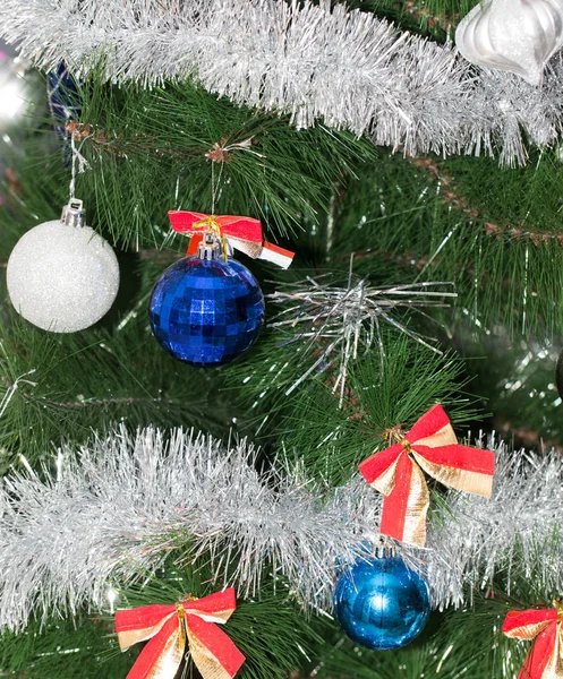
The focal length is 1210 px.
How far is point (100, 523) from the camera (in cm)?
61.9
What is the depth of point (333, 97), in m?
0.61
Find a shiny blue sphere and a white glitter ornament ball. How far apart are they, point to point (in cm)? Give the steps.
Shiny blue sphere: pixel (206, 311), depth ≈ 62.8 cm
White glitter ornament ball: pixel (62, 274), depth ≈ 64.5 cm
Offset in the image plane ≈ 8.0 cm
Depth offset = 64.5 - 62.8 = 1.7 cm
Distance = sqrt(offset in the image plane^2 + depth offset^2) = sqrt(8.0^2 + 1.7^2) = 8.2 cm
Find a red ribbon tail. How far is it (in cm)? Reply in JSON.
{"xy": [406, 505], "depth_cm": 62.6}
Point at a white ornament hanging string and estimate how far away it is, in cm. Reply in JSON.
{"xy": [76, 164], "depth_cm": 68.8}
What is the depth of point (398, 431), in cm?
63.6
